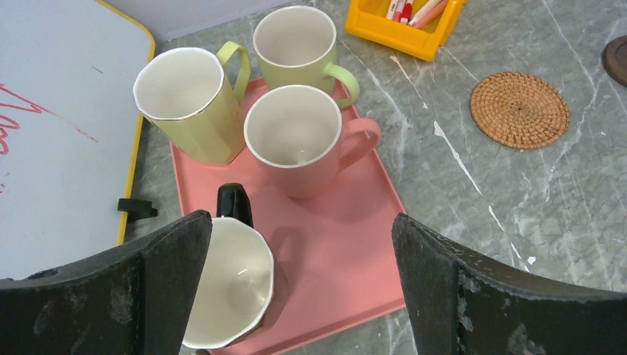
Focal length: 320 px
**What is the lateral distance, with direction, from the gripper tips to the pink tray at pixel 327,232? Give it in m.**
right 0.021 m

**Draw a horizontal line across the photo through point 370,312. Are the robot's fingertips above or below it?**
above

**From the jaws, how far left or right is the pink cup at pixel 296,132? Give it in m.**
left 0.012 m

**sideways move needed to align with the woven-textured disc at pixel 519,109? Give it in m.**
right 0.245 m

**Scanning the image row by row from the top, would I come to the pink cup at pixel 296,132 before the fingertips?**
yes

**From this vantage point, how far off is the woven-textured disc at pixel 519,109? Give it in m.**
about 0.369 m

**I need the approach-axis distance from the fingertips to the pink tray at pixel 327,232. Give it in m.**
about 0.085 m

